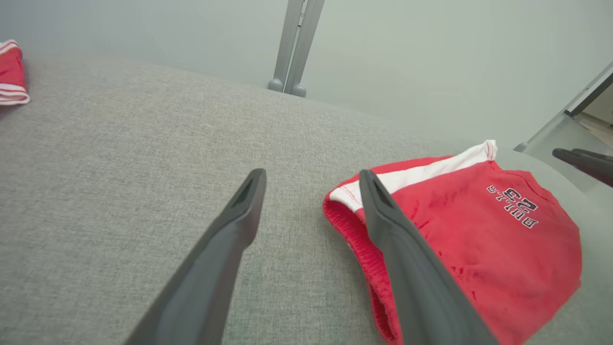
larger camera distance pixel (524,41) or pixel (301,142) ... pixel (524,41)
larger camera distance pixel (346,114) or the grey metal post at pixel (305,49) ... the grey metal post at pixel (305,49)
larger camera distance pixel (182,110) or pixel (484,279) ... pixel (182,110)
dist the grey metal post at pixel (305,49) to pixel (301,142) ... 434 millimeters
pixel (107,163) distance from lens ... 165 millimeters
pixel (186,162) camera depth ... 185 millimeters
